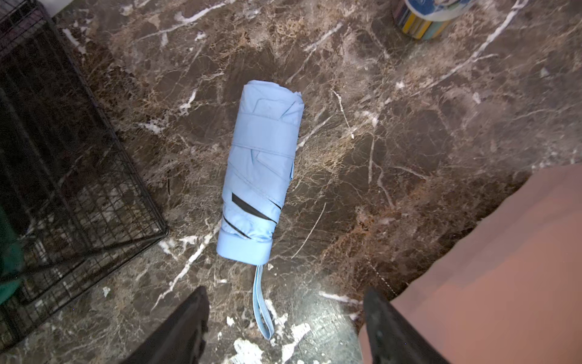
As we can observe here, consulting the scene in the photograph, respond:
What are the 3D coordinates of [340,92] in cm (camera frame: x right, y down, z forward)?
(5.9, -8.8, 21.6)

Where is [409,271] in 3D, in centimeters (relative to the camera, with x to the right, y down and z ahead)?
(12.9, 8.7, 21.0)

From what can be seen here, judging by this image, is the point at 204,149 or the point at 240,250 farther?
the point at 204,149

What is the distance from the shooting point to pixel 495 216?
19.3 centimetres

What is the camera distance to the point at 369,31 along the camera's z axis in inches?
8.46

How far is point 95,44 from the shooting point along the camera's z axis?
0.773 feet

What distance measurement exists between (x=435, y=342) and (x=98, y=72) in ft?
1.31

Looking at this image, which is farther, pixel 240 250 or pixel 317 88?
pixel 317 88

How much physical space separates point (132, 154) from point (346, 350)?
0.31 meters

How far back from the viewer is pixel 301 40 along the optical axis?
220 millimetres

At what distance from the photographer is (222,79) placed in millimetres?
225

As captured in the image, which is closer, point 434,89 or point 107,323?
point 434,89

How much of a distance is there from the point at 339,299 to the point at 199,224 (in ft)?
0.55

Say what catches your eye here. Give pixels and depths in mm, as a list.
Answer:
- light blue folded umbrella [261,170]: 182 mm

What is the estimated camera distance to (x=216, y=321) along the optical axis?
0.22 meters

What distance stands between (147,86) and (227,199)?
0.526 feet

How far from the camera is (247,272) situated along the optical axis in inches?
8.71

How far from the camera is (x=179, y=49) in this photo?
0.750ft
